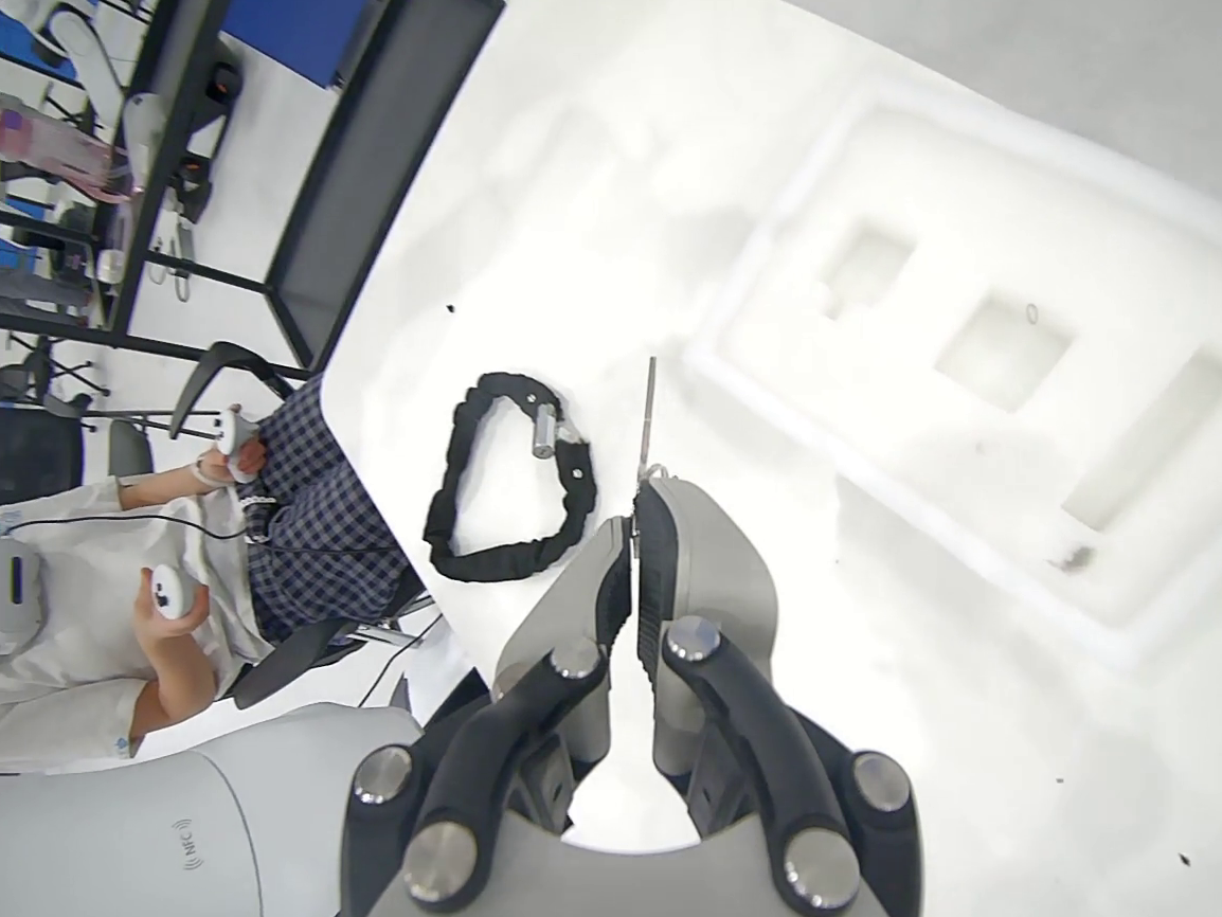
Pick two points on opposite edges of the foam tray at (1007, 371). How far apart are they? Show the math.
Physical span ≈ 21.4 cm
Edges: (918, 528), (1159, 175)
Span in pixels = √((1159 − 918)² + (528 − 175)²) = 427 px
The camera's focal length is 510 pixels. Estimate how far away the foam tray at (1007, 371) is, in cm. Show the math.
Distance = focal length × physical span ÷ span in pixels = 510 × 21.4 ÷ 427 = 25.6 cm
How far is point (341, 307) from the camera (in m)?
1.001
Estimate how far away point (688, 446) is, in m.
0.395
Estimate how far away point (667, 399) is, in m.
0.403
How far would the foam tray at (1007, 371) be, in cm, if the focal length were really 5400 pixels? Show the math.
Distance = focal length × physical span ÷ span in pixels = 5400 × 21.4 ÷ 427 = 270.6 cm
